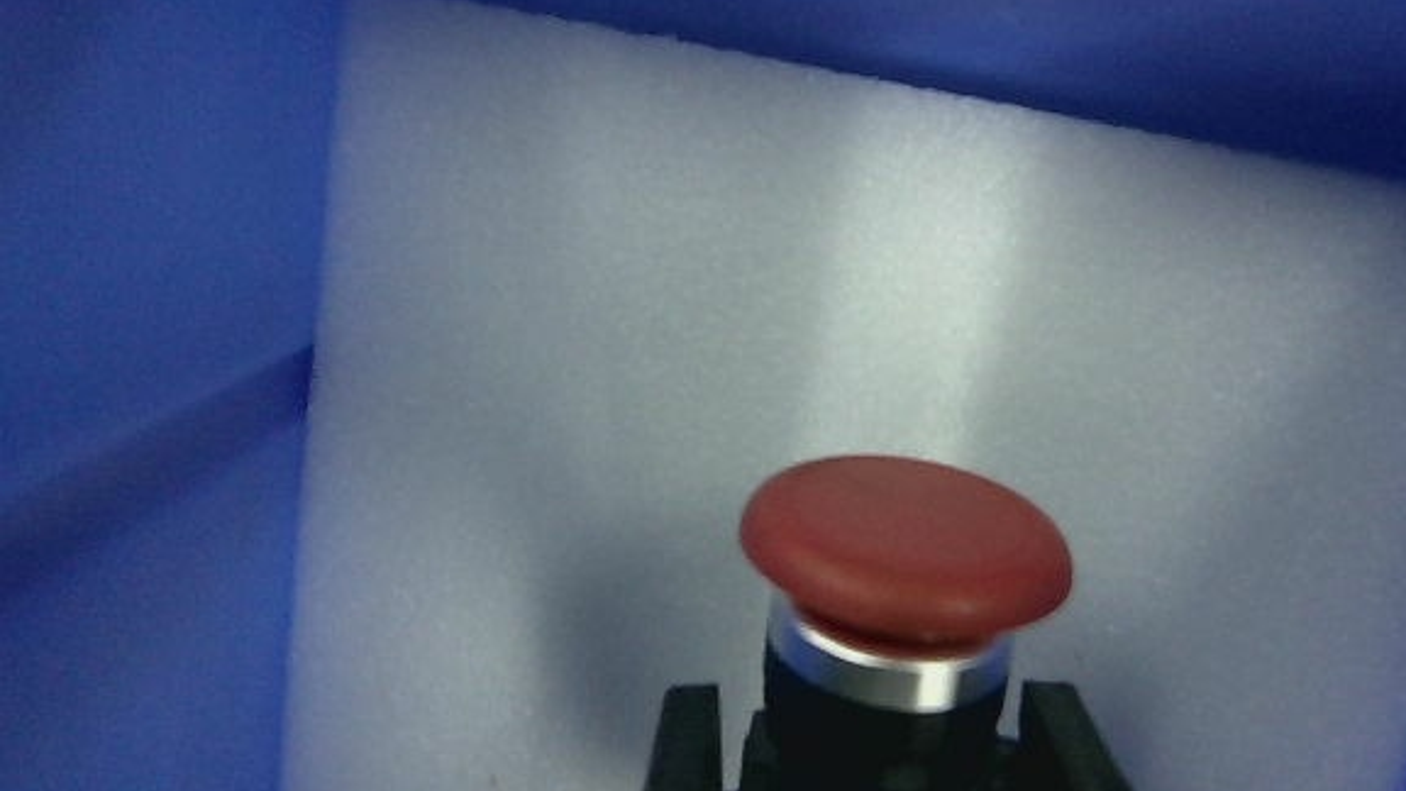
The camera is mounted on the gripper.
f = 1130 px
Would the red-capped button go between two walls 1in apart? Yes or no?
no
